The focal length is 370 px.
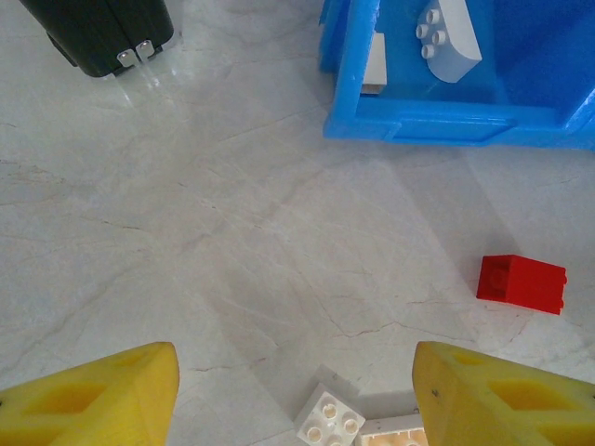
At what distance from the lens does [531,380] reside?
0.069 m

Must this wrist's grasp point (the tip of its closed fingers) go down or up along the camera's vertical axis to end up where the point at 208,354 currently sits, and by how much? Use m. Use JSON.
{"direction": "down", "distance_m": 0.050}

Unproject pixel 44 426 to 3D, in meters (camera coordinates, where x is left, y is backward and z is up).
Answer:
(0.039, -0.057, -0.032)

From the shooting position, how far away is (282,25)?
0.884ft

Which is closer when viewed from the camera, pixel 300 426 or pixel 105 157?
pixel 300 426

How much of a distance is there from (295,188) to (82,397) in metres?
0.200

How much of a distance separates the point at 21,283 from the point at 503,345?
12.94 inches

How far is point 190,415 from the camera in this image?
232 mm

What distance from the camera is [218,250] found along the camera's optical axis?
0.246 m

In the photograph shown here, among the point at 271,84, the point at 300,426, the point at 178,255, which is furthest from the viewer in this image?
the point at 271,84

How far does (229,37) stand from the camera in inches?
10.40

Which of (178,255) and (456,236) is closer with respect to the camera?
(178,255)

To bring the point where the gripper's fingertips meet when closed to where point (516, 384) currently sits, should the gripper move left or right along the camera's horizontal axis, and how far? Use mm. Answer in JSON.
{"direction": "right", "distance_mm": 42}

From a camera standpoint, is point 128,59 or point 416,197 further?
point 416,197

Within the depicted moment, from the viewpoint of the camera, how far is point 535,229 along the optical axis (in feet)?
0.888

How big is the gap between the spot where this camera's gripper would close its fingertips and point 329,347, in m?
0.162

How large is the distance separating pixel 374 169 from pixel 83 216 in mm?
202

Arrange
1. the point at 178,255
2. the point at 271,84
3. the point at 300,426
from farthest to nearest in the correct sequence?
the point at 271,84
the point at 178,255
the point at 300,426

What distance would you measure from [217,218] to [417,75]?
18.2 centimetres

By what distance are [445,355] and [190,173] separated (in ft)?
0.689

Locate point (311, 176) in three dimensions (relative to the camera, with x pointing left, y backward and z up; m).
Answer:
(-0.014, -0.258, 0.034)

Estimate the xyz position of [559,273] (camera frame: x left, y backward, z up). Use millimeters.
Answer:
(-173, -234, -32)

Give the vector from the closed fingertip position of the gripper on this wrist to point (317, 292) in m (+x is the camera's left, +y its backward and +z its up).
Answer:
(-0.017, -0.157, -0.011)

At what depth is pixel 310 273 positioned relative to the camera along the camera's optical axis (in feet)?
0.822

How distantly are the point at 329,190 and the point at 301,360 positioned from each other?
0.118 m

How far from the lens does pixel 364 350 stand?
248 millimetres

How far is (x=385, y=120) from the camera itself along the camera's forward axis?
21.1cm
